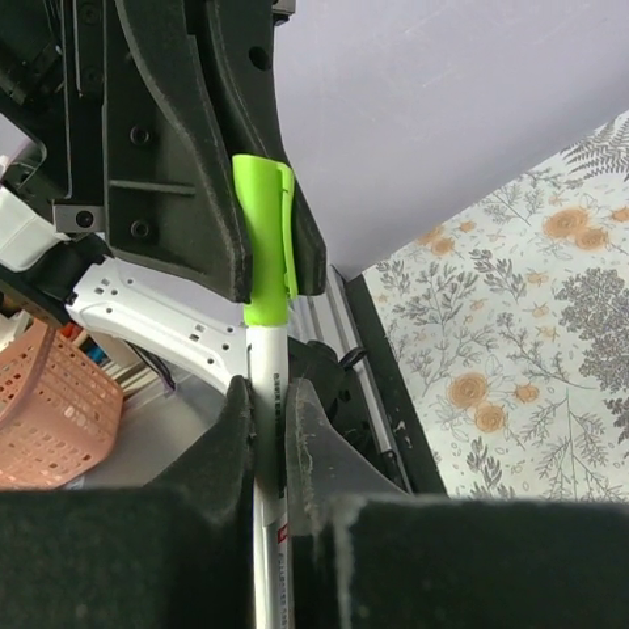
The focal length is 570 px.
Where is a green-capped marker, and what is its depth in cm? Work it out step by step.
Position in the image: (261, 176)
Edges: (263, 159), (267, 326)
Span in the image = √((267 − 263)² + (326 − 159)²) = 167 px
Real span ≈ 4.1 cm
Depth = focal length × real span / span in the image = 570 × 4.1 / 167 = 14.0 cm
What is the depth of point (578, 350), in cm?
50.2
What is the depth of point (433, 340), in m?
0.61
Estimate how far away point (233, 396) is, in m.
0.12
